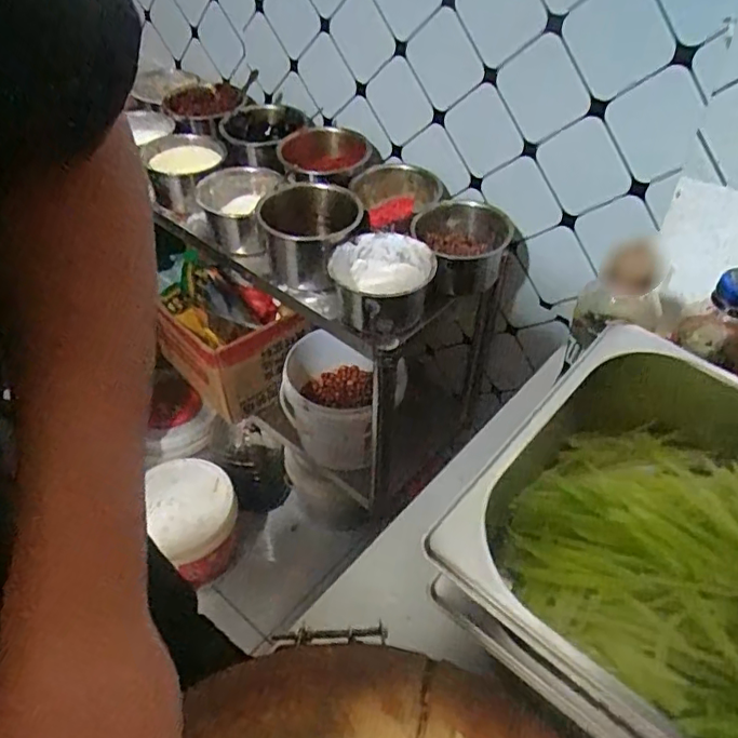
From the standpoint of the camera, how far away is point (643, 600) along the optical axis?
395mm

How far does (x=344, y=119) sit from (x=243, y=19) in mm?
288

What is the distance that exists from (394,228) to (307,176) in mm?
169

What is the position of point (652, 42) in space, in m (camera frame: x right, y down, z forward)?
(0.280, -0.322, 0.610)

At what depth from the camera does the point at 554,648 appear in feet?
1.110

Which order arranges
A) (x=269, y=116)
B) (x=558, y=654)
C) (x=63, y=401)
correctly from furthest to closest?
(x=269, y=116), (x=558, y=654), (x=63, y=401)

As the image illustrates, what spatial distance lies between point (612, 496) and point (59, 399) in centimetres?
35.2

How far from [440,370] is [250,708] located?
2.775ft

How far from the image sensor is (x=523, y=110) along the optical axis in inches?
35.29

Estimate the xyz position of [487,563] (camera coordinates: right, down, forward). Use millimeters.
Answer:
(70, 114, 365)

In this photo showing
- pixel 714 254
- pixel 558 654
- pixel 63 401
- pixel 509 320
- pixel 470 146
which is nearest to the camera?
pixel 63 401

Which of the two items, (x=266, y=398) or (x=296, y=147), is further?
(x=266, y=398)

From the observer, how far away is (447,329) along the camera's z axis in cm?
108.5

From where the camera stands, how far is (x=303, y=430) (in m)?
1.035

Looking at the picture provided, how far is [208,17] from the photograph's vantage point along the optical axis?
3.697 ft

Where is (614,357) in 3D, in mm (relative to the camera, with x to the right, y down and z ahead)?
(188, -9, 475)

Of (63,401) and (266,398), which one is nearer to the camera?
(63,401)

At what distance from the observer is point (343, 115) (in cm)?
98.9

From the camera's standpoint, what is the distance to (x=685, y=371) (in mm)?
473

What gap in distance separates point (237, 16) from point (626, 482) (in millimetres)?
1033

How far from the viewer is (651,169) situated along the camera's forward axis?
3.016 ft

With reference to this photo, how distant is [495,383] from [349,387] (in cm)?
26.8

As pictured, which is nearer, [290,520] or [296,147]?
[296,147]
